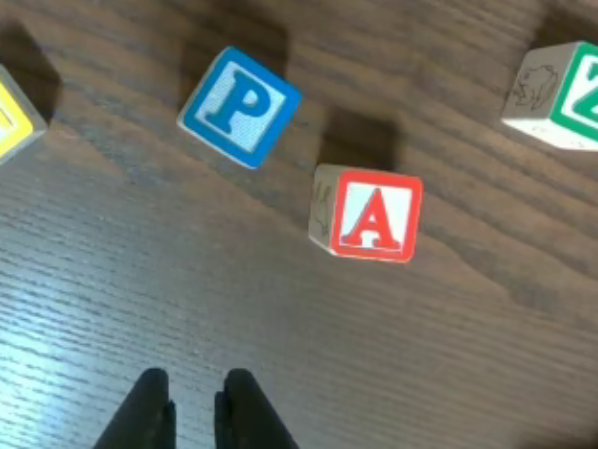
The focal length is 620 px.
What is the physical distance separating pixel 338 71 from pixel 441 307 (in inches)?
4.02

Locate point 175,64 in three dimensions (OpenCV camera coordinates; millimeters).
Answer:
(-45, -59, 222)

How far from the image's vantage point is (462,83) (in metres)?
0.250

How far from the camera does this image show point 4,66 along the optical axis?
0.207 metres

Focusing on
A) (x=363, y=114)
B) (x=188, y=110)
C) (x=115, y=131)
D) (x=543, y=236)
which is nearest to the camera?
(x=188, y=110)

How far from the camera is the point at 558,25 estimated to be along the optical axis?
0.255m

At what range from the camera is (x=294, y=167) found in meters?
0.239

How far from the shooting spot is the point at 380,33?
0.239 m

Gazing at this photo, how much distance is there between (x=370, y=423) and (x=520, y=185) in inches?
4.39

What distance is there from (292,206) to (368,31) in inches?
2.82

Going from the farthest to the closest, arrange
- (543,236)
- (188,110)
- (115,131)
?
(543,236), (115,131), (188,110)

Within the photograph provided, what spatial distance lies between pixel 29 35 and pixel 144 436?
0.182m

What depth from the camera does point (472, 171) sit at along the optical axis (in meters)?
0.256

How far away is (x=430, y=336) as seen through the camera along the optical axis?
0.864 ft

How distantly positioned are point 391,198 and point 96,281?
111 mm

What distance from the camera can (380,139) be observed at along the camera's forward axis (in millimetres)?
245

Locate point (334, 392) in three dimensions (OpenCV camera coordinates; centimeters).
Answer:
(1.3, 6.6, 25.7)

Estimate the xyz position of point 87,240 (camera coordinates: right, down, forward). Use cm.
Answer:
(-7.9, 0.6, 22.4)

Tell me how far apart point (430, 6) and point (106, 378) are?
188 mm

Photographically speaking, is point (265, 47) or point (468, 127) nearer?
point (265, 47)

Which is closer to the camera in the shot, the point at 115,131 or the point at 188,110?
the point at 188,110

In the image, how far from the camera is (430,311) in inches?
10.30

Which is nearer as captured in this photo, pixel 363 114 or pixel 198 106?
pixel 198 106
